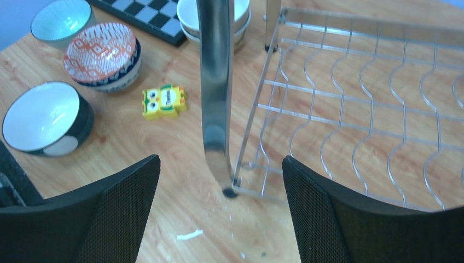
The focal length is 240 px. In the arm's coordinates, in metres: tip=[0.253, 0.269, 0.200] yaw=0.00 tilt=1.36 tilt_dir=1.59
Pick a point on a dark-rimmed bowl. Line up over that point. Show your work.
Dark-rimmed bowl: at (41, 116)
Spot straight below the gripper: (238, 209)
Gap right in the picture ≈ -0.305 m
Gap up in the picture ≈ 0.137 m
Picture right, in the arm's axes = (cos(yaw), sin(yaw)) = (cos(0.00), sin(0.00)) = (1.000, 0.000)
Picture up, in the arm's axes = (-sin(yaw), cos(yaw)) = (0.000, 1.000)
Move = gap right × picture right + gap up × picture up = -0.305 × (1.000, 0.000) + 0.137 × (0.000, 1.000) = (-0.305, 0.137) m
New position = tip + move = (0.253, 0.269) + (-0.305, 0.137) = (-0.052, 0.406) m
Distance to move = √((-0.305)² + 0.137²) = 0.334 m
Lined up before the move (within 0.02 m)? 0.334 ≥ 0.02, so no
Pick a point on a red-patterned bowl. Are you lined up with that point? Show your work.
Red-patterned bowl: at (101, 52)
Spot straight below the gripper: (238, 209)
Gap right in the picture ≈ -0.233 m
Gap up in the picture ≈ 0.258 m
Picture right, in the arm's axes = (cos(yaw), sin(yaw)) = (cos(0.00), sin(0.00)) = (1.000, 0.000)
Picture up, in the arm's axes = (-sin(yaw), cos(yaw)) = (0.000, 1.000)
Move = gap right × picture right + gap up × picture up = -0.233 × (1.000, 0.000) + 0.258 × (0.000, 1.000) = (-0.233, 0.258) m
New position = tip + move = (0.253, 0.269) + (-0.233, 0.258) = (0.020, 0.527) m
Distance to move = √((-0.233)² + 0.258²) = 0.348 m
Lined up (within 0.02 m)? 0.348 ≥ 0.02, so no
